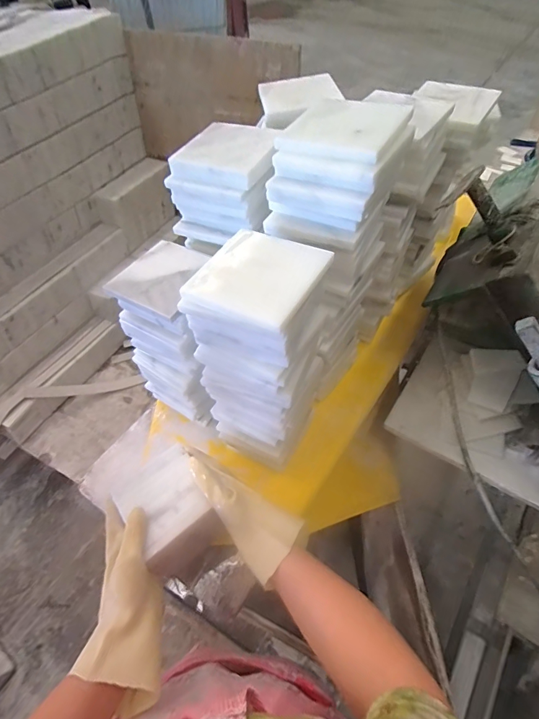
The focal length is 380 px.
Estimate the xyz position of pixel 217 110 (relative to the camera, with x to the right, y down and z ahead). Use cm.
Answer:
(-17.2, -81.6, 125.8)

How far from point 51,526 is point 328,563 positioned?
3.147 feet

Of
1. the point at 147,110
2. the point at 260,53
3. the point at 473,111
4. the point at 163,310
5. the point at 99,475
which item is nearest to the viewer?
the point at 163,310

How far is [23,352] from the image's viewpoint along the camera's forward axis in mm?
1255

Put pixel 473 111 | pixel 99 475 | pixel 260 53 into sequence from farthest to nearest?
pixel 260 53 > pixel 99 475 > pixel 473 111

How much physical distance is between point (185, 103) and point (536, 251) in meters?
1.322

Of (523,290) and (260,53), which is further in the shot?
(260,53)

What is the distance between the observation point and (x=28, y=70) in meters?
1.082

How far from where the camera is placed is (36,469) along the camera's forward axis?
4.718 feet

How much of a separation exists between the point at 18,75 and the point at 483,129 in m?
1.208

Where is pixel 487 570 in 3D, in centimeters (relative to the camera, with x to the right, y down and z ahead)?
(56.7, 55.0, 99.8)

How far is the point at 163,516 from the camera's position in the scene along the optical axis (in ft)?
1.462

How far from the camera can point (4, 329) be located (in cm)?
115.7

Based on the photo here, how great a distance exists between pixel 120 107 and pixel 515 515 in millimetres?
1803

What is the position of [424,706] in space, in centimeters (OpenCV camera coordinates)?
(10.8, 24.2, 26.7)

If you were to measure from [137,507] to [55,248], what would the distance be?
1.215 m

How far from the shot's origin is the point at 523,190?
56.8 centimetres

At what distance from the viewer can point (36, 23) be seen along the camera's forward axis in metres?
1.293

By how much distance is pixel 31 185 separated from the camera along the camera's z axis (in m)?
1.203

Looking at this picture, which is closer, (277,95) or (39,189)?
(277,95)

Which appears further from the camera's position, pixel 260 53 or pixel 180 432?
pixel 260 53

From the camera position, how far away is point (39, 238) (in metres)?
1.283

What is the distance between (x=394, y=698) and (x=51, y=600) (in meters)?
1.287
